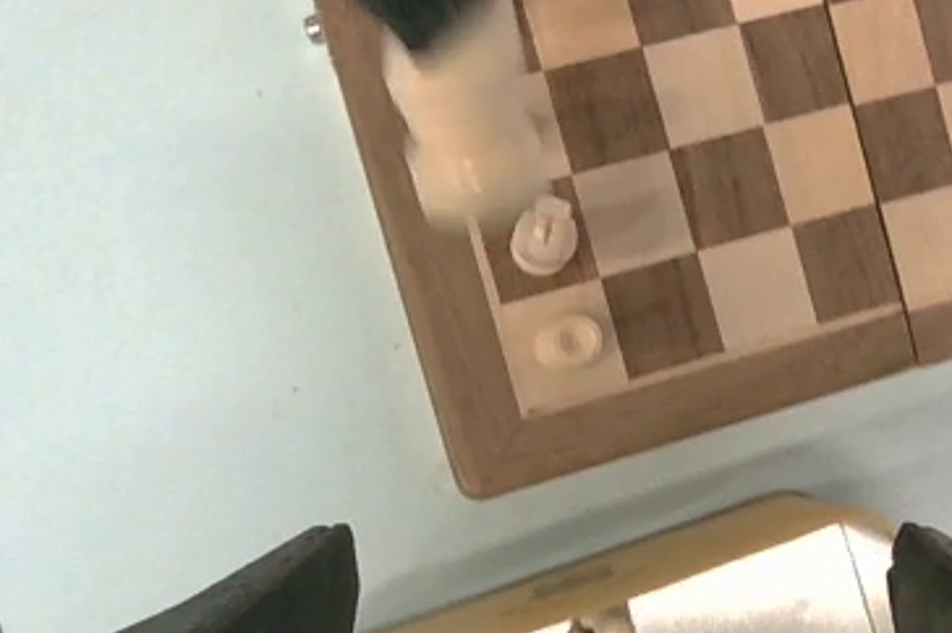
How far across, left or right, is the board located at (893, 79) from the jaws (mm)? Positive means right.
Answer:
81
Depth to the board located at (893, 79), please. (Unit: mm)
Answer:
309
